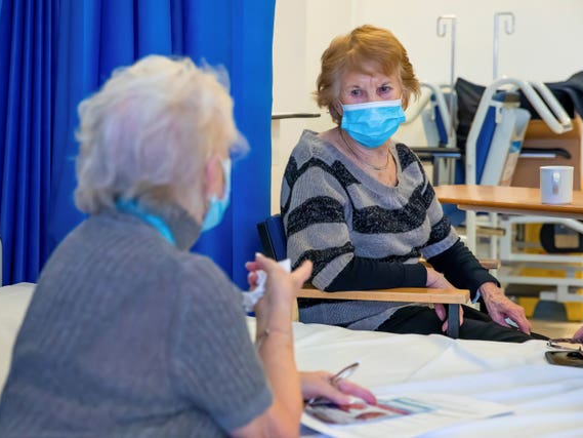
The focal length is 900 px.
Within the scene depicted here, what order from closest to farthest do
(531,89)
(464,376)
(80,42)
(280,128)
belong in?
(464,376) → (80,42) → (280,128) → (531,89)

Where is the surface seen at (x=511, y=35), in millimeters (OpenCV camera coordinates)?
(1554, -1294, 6353)

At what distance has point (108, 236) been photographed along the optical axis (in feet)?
3.78

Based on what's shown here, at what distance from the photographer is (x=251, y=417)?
115 cm

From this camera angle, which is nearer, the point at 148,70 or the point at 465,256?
the point at 148,70

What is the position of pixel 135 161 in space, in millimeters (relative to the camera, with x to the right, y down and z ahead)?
(-200, -74, 1148)

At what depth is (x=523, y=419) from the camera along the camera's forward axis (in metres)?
1.57

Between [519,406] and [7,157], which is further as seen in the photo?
[7,157]

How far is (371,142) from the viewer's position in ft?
8.60

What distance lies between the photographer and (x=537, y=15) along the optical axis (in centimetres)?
634

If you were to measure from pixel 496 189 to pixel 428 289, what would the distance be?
52.2 inches

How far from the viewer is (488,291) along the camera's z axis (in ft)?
8.77

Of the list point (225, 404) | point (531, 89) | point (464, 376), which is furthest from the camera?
point (531, 89)

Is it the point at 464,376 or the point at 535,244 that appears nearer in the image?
the point at 464,376

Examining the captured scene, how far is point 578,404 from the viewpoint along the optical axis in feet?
5.52

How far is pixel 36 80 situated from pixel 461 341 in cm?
147

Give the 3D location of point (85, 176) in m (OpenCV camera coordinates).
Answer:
(-0.27, -0.06, 1.18)

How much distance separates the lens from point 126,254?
1132mm

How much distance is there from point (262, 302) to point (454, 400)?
1.52ft

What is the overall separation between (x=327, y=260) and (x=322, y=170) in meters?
0.27

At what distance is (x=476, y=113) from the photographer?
5.12 meters

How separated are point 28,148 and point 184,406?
1735 mm

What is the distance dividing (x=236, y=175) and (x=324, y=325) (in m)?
0.76
